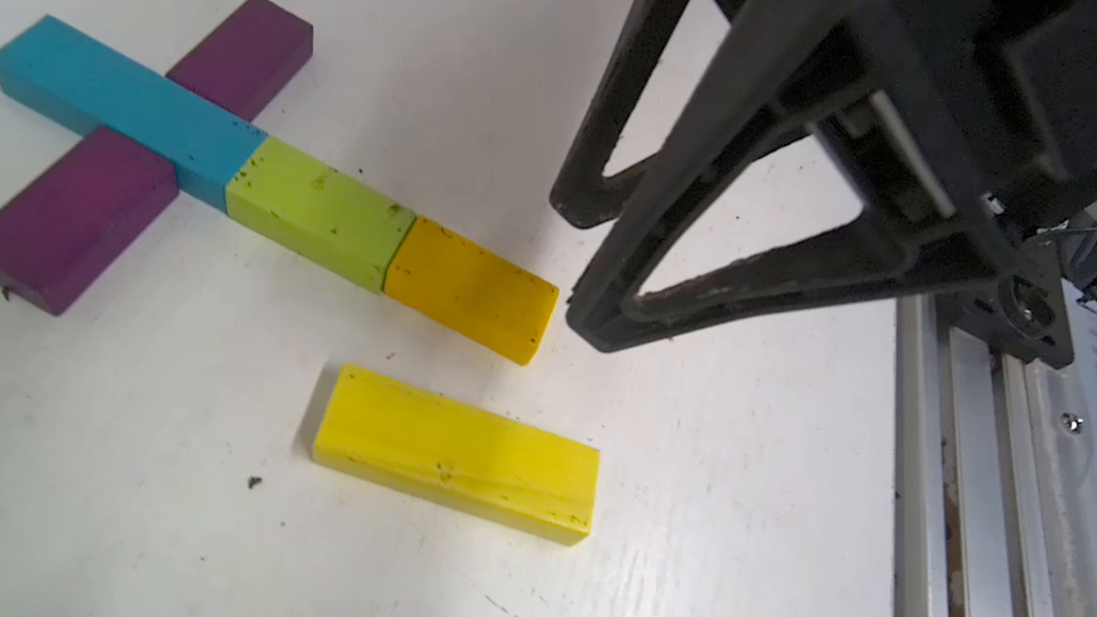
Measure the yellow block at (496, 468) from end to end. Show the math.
Physical size ~ 8.9 cm
Edge pixels: (326, 411), (593, 501)
Size in the image = sqrt((593 - 326)**2 + (501 - 411)**2) = 282 px
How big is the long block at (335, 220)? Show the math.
Physical size ~ 6.0 cm
Edge pixels: (240, 171), (395, 252)
Size in the image = sqrt((395 - 240)**2 + (252 - 171)**2) = 175 px
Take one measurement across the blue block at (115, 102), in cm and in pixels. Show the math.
Physical size ~ 9.0 cm
Edge pixels: (7, 44), (239, 169)
Size in the image = sqrt((239 - 7)**2 + (169 - 44)**2) = 264 px
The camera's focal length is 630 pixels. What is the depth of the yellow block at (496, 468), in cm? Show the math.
Depth = focal length * physical size / size in the image = 630 * 8.9 / 282 = 19.9 cm
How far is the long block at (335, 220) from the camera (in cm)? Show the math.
Depth = focal length * physical size / size in the image = 630 * 6.0 / 175 = 21.6 cm
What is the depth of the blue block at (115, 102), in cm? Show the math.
Depth = focal length * physical size / size in the image = 630 * 9.0 / 264 = 21.5 cm
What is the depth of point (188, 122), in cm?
22.6
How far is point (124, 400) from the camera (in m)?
0.194
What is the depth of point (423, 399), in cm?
20.6
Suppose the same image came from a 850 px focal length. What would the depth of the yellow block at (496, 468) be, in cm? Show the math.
Depth = focal length * physical size / size in the image = 850 * 8.9 / 282 = 26.8 cm
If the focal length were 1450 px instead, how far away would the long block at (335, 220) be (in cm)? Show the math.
Depth = focal length * physical size / size in the image = 1450 * 6.0 / 175 = 49.7 cm
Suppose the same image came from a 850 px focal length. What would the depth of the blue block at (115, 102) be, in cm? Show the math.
Depth = focal length * physical size / size in the image = 850 * 9.0 / 264 = 29.0 cm
